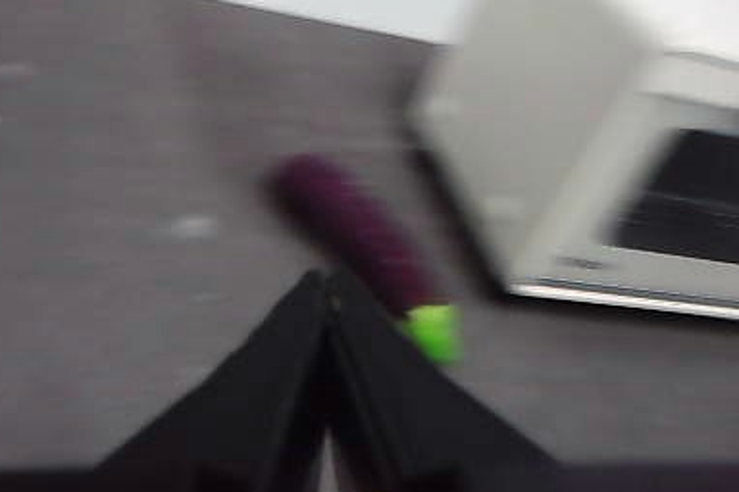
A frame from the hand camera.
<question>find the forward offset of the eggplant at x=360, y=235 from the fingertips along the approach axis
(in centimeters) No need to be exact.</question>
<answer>About 35 cm.</answer>
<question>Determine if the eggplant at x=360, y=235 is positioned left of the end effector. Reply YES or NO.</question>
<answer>NO.</answer>
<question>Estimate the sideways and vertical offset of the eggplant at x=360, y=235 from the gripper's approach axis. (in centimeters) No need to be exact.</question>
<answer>Right by 2 cm, then down by 17 cm.</answer>
